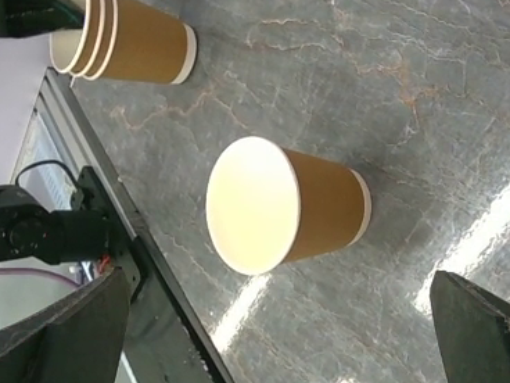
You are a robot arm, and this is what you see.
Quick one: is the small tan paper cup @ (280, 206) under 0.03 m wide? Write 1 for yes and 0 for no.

0

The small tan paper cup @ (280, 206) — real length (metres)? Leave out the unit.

0.110

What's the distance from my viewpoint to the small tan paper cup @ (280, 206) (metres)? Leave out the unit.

0.329

